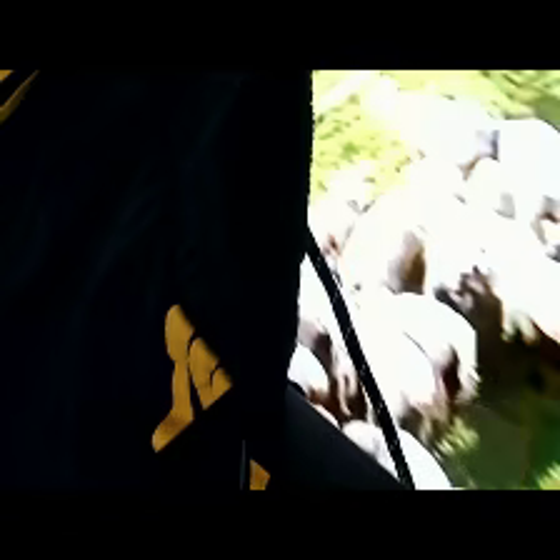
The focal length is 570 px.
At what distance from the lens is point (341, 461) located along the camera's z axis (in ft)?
0.377

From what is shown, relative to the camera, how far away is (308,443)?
0.397ft

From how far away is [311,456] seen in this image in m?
0.116

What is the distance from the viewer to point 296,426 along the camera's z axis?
0.428 feet

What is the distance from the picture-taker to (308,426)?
13.0 cm

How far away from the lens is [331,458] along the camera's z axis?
0.115 metres
